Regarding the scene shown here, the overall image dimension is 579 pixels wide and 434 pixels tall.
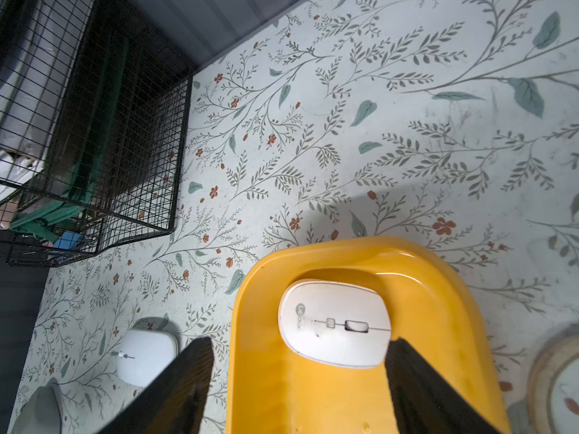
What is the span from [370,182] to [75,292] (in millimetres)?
564

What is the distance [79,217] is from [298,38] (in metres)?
0.500

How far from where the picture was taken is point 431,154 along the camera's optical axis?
0.678 ft

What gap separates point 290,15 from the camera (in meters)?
0.349

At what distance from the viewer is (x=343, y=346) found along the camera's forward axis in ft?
0.602

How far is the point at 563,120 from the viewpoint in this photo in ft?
0.541

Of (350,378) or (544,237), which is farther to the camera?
(350,378)

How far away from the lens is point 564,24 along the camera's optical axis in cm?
17.6

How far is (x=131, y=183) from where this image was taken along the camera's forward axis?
1.540 feet

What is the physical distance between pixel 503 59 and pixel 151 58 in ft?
1.713

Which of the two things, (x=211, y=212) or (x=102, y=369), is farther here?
(x=102, y=369)

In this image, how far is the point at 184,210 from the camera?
36.9 cm

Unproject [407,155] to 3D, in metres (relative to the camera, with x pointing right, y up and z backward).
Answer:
(0.109, 0.053, -0.217)

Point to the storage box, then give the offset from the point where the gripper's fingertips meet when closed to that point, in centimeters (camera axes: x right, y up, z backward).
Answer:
(434, 296), offset (10.4, -0.7, -8.2)

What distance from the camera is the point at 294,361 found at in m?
0.223

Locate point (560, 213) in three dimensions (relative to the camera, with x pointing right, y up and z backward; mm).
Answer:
(184, 2, -156)

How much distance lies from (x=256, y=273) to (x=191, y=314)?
0.167m

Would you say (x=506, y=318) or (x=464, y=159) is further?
(x=464, y=159)
